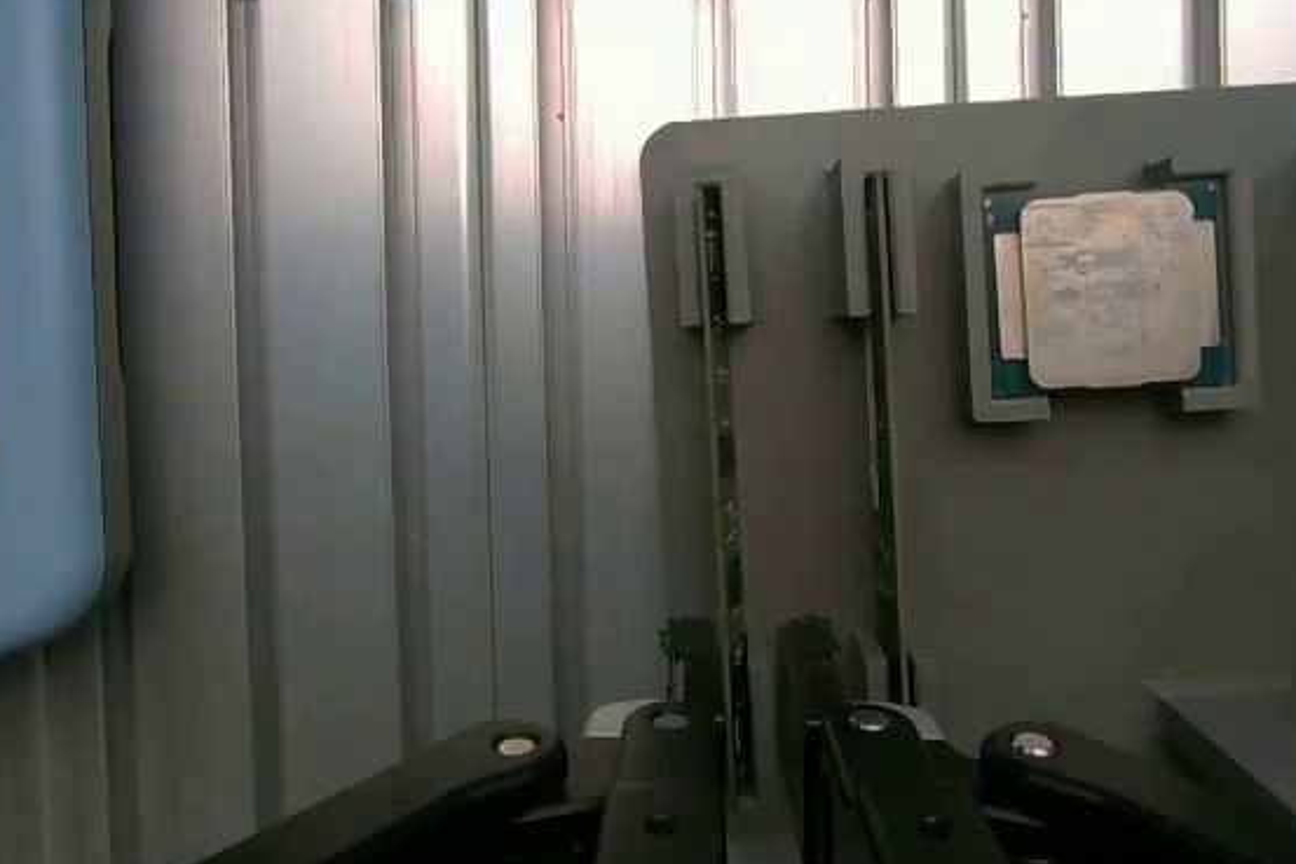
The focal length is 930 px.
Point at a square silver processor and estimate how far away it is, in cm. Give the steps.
Pixel: (1116, 263)
Edge pixels: (1115, 192), (1122, 384)
Apparent span = sqrt((1122 - 1115)^2 + (384 - 192)^2) = 192 px
True span ≈ 4.3 cm
Depth = focal length * true span / apparent span = 930 * 4.3 / 192 = 20.8 cm
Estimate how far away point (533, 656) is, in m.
0.232
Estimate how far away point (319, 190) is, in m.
0.234
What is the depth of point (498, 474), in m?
0.232
